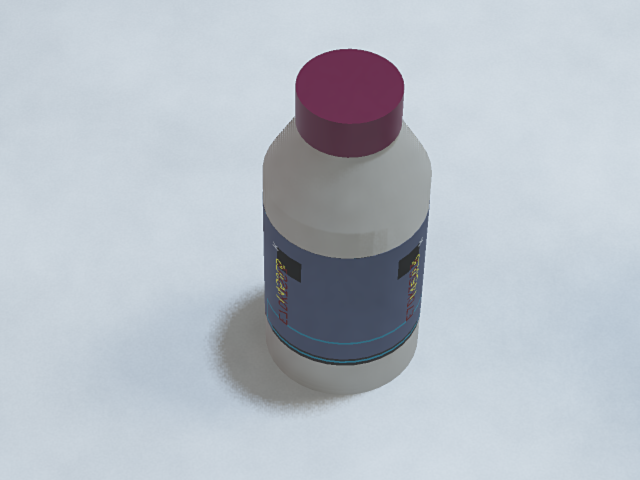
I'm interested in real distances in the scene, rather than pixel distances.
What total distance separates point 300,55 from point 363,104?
178mm

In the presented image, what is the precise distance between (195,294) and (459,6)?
0.566ft

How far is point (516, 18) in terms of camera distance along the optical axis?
657mm

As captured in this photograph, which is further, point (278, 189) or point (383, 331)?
point (383, 331)

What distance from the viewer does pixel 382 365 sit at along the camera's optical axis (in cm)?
53.2

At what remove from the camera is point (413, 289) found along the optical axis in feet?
1.697

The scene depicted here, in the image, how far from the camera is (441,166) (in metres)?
0.605

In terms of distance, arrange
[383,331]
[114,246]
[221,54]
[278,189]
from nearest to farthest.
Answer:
[278,189] → [383,331] → [114,246] → [221,54]

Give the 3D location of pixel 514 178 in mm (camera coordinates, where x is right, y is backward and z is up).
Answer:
(68, -601, 21)

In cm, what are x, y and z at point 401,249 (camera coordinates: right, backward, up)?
(2.3, -49.5, -0.3)

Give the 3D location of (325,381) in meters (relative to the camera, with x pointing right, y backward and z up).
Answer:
(0.002, -0.534, -0.044)

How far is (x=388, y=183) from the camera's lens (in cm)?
48.0

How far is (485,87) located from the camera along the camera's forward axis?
632 millimetres

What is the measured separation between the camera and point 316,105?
0.468 metres

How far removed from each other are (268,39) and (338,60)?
172 millimetres

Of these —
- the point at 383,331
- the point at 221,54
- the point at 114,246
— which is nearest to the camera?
the point at 383,331

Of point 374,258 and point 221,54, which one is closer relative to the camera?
point 374,258

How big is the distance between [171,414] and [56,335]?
0.049 meters

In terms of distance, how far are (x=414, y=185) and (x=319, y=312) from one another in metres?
0.051

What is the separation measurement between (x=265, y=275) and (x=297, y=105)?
0.071 metres

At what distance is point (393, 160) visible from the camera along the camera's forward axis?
1.574 feet

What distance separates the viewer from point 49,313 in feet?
1.833
